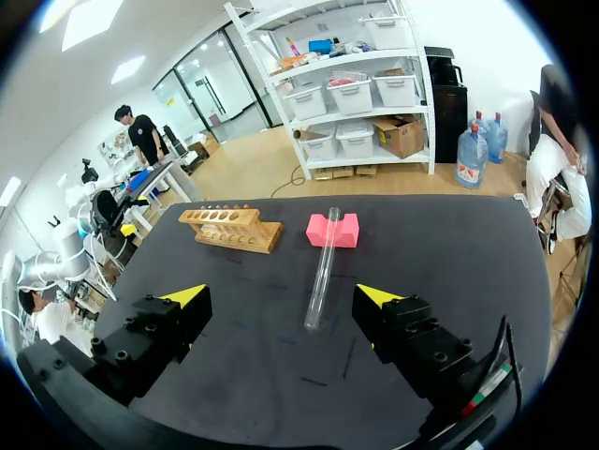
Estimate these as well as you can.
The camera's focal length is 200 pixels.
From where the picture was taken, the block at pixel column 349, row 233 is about 29 cm away.
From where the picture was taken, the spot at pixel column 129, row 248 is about 163 cm away.
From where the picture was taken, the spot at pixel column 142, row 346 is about 4 cm away.
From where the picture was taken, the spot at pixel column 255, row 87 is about 298 cm away.
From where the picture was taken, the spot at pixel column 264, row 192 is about 203 cm away.
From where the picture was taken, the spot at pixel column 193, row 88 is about 340 cm away.
